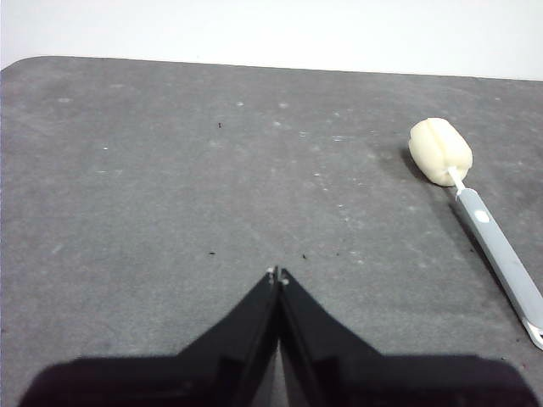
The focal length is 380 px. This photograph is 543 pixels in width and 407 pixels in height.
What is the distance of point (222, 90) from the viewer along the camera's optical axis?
1.967 feet

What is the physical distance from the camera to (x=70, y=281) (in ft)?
0.865

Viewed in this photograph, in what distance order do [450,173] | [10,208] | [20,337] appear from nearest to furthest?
[20,337], [10,208], [450,173]

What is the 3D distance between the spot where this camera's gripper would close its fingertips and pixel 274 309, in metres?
0.023

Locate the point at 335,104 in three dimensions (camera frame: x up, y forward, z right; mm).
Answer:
(152, 588, 88)

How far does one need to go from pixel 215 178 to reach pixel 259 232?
9.6cm

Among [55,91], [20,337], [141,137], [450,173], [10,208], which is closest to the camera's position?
[20,337]

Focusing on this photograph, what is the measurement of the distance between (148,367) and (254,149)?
0.401 meters

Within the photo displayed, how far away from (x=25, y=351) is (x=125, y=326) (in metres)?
0.054

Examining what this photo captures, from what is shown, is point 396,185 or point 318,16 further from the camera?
point 318,16

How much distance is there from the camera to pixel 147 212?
33.3 centimetres

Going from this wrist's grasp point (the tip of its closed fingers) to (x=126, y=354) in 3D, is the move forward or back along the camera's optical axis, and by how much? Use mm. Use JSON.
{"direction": "forward", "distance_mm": 91}

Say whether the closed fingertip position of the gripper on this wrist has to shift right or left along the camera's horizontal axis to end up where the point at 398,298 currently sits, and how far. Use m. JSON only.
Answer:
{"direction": "right", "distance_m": 0.086}

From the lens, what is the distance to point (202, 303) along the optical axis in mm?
257

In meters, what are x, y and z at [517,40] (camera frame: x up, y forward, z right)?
(0.312, 0.734, 0.457)

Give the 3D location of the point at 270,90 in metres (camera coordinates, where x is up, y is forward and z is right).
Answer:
(0.183, 0.617, -0.012)

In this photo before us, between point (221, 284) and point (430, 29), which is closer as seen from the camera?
point (221, 284)

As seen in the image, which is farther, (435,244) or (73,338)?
(435,244)

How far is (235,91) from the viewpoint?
0.601 m

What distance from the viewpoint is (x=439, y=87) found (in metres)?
0.697

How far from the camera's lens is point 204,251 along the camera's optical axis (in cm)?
29.8

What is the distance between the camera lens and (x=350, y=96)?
62.6 cm

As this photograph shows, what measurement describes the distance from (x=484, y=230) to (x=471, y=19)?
0.550 m

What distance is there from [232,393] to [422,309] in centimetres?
23.5

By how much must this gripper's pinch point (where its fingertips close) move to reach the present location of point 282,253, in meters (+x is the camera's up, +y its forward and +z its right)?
(-0.012, 0.172, 0.003)

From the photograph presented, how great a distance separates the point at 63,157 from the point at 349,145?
32.0 centimetres

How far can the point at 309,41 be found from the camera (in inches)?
27.53
